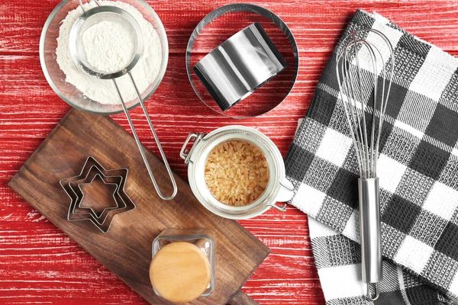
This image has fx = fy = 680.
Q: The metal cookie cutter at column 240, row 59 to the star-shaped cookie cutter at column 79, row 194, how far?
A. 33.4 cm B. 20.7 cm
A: B
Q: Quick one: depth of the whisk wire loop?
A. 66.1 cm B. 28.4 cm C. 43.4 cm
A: A
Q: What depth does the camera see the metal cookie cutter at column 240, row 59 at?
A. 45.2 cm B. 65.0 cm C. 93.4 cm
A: B
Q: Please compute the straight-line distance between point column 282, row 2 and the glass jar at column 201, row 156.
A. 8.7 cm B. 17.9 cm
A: B
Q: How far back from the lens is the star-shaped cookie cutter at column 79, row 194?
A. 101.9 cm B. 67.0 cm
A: B
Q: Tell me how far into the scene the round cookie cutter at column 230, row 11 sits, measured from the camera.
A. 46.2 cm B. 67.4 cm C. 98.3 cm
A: B
